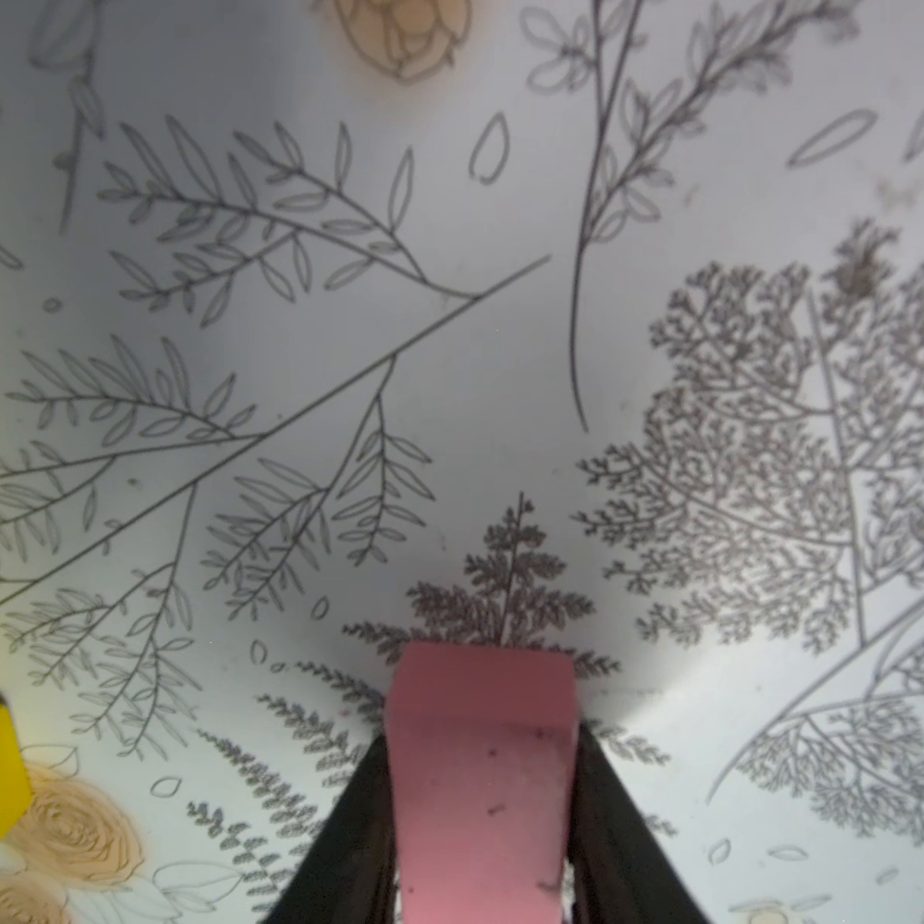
Tell me how to nudge the arm so it's aiming right at the light pink block @ (483, 707). Answer in a sentence.
Answer:
Lining up the fingers on the light pink block @ (483, 707) means moving them 0.0 centimeters to the right and 2.2 centimeters up.
